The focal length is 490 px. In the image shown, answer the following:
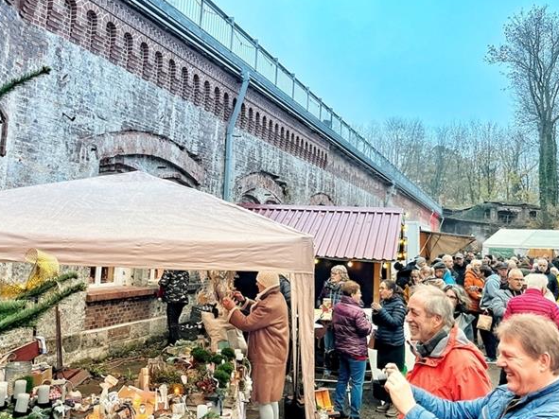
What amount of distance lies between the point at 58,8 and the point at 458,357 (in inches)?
270

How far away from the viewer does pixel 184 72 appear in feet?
32.8

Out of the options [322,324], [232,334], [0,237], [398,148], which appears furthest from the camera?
[398,148]

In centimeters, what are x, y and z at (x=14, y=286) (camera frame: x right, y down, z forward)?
(-191, 55, 343)

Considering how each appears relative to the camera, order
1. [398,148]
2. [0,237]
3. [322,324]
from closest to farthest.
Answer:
1. [0,237]
2. [322,324]
3. [398,148]

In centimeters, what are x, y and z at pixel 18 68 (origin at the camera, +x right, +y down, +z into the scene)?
(-344, -186, 613)

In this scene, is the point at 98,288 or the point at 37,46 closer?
the point at 37,46

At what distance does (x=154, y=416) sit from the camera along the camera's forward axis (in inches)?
153

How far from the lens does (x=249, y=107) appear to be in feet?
42.9

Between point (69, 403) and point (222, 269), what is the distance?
1.71m

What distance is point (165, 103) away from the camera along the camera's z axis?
9305 millimetres

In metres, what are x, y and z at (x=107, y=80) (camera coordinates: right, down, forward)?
(-2.82, -2.11, 7.72)

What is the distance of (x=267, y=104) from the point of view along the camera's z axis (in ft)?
46.4

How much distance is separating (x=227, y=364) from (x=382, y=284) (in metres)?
2.29

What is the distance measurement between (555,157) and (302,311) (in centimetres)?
3737

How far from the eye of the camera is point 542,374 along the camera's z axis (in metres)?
2.00

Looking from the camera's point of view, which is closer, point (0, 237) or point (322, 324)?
point (0, 237)

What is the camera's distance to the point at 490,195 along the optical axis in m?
48.9

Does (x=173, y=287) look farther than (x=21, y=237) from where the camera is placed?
Yes

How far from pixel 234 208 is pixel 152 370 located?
1.81 meters

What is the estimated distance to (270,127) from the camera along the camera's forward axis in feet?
47.7

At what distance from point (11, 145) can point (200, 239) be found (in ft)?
11.9

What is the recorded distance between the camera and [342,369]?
5933 mm
